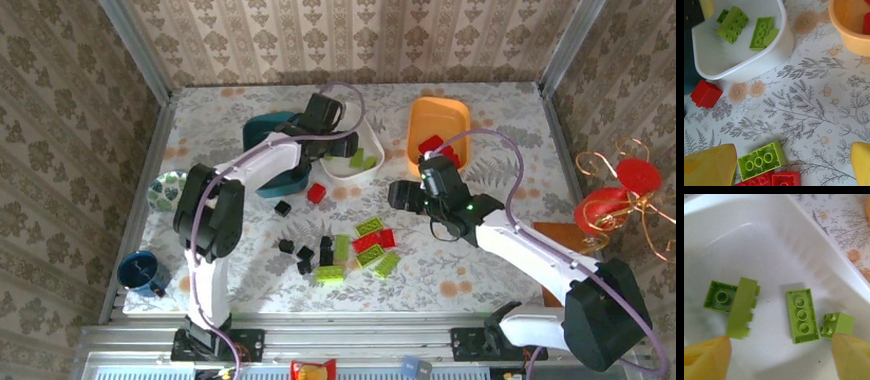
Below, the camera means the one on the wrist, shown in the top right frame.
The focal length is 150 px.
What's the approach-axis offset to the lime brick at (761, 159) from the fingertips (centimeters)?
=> around 7.9 cm
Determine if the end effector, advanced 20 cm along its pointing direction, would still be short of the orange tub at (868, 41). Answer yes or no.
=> no
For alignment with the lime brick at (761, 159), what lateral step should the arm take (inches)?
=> 1.6 in left
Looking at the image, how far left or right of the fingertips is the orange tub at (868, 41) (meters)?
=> 0.076 m right
